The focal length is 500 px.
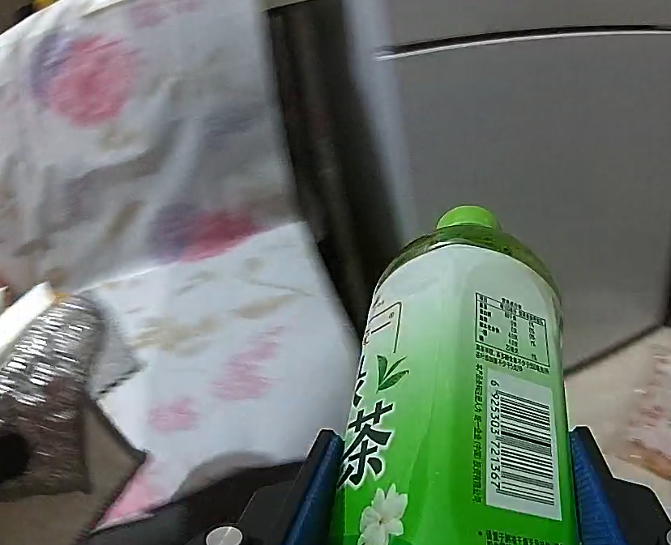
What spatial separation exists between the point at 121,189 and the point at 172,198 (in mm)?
64

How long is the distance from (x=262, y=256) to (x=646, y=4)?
0.61 metres

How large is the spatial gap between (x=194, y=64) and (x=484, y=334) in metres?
0.50

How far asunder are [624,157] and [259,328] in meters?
0.59

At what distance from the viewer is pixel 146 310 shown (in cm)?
47.5

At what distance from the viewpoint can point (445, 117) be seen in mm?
557

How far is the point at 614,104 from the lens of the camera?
23.46 inches

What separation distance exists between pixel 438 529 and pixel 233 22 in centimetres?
54.5

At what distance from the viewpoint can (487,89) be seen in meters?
0.55

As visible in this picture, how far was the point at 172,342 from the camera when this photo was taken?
39.9cm

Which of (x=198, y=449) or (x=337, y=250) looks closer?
(x=198, y=449)

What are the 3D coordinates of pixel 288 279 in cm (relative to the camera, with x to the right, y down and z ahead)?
(-4.0, 0.6, 42.7)

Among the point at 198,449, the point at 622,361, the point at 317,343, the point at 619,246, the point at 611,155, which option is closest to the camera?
the point at 198,449

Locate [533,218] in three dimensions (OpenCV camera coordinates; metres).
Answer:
(0.272, -0.079, 0.655)

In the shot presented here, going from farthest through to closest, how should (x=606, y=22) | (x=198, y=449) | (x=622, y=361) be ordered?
1. (x=622, y=361)
2. (x=606, y=22)
3. (x=198, y=449)

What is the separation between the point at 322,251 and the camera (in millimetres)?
817

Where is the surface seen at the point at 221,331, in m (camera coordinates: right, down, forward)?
(-0.091, 0.044, 0.386)

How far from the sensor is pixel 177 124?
1.727 ft

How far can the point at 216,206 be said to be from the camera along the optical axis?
1.868ft

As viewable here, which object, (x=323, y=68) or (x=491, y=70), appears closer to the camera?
(x=491, y=70)

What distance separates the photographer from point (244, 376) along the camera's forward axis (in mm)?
326

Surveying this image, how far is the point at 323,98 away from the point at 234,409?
505mm

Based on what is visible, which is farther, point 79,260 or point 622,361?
point 622,361
